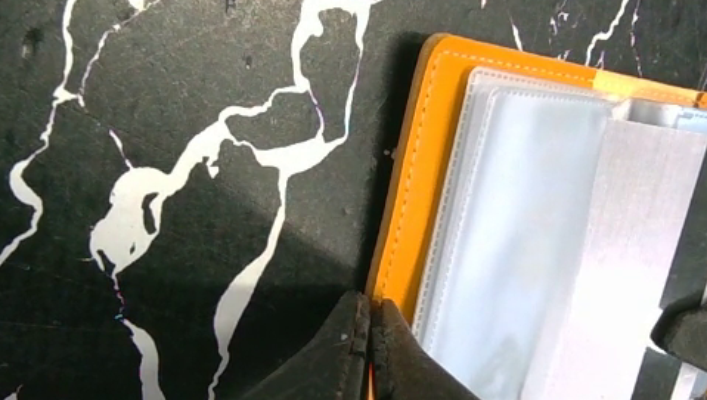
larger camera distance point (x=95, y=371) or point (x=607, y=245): point (x=607, y=245)
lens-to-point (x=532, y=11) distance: 152 mm
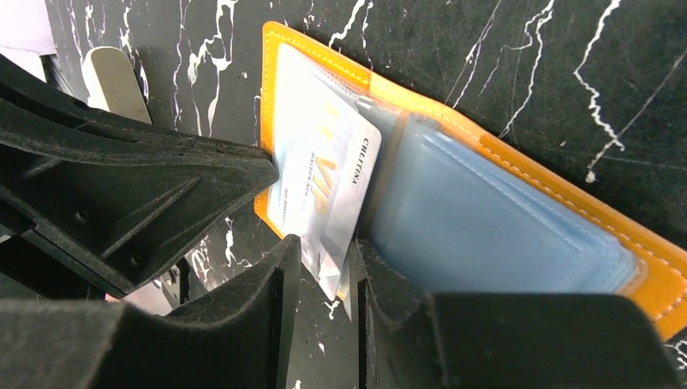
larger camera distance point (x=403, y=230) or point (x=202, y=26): point (x=202, y=26)
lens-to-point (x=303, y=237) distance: 169 mm
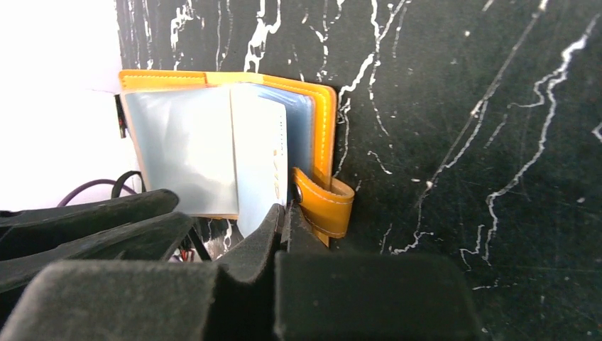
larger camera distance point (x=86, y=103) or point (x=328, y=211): point (x=86, y=103)
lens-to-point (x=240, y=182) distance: 195 mm
